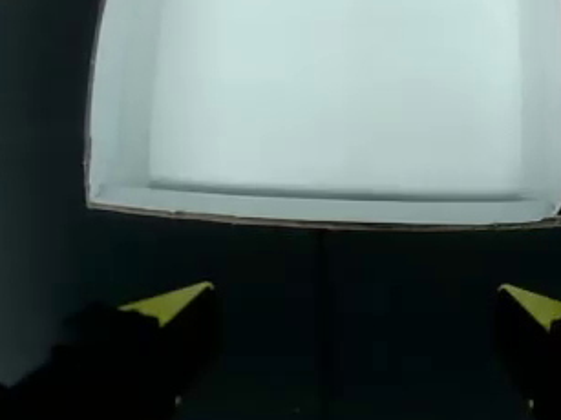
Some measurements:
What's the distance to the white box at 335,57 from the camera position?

Approx. 32.9 cm

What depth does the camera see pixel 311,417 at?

Approx. 39.5 cm

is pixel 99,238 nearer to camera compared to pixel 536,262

No

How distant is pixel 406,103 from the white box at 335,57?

Approx. 7.8 cm

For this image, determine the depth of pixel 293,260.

Approx. 36.8 cm

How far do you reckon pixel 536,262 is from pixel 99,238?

Approx. 47.1 cm

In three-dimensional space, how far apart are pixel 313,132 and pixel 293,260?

Approx. 12.2 cm

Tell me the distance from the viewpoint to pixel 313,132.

Approx. 34.4 cm

